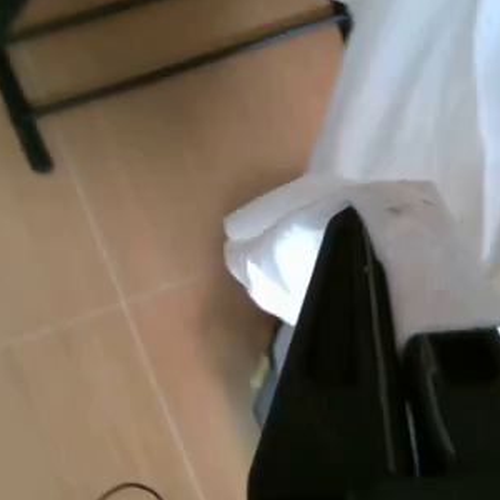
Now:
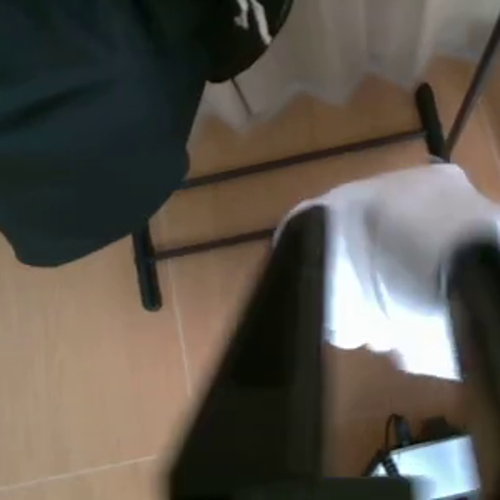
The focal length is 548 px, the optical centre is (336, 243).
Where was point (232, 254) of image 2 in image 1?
[121, 106]
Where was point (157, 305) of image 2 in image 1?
[48, 167]
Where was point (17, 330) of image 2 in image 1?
out of view
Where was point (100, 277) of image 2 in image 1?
out of view
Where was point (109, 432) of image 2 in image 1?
[24, 302]
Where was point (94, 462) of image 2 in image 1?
[15, 333]
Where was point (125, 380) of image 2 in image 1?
[30, 249]
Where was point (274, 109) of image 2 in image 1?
out of view
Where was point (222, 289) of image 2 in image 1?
[118, 142]
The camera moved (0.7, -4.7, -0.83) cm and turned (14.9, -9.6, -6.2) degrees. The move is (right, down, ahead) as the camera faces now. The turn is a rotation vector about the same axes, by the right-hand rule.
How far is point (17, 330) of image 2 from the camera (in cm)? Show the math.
Match in image 1: out of view, so can't triangulate
Depth by eye ≈ 132.2 cm
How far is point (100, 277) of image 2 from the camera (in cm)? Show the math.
Match in image 1: out of view, so can't triangulate
Depth by eye ≈ 135.2 cm
